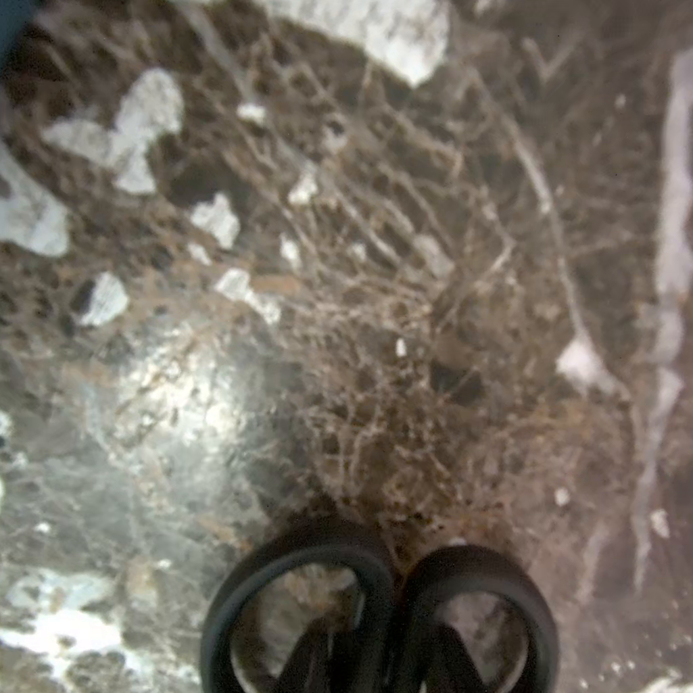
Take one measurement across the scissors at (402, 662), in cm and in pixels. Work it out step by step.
Actual size: about 7.0 cm
Opposite edges: (200, 662), (557, 662)
Apparent size = 557 - 200 = 357 px
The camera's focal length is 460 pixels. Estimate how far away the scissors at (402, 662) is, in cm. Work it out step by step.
Distance from the camera = focal length * actual size / apparent size = 460 * 7.0 / 357 = 9.0 cm
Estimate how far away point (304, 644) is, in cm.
8.9
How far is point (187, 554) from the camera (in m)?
0.089
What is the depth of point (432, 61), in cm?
6.2
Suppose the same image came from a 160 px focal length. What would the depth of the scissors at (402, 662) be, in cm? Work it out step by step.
Distance from the camera = focal length * actual size / apparent size = 160 * 7.0 / 357 = 3.1 cm
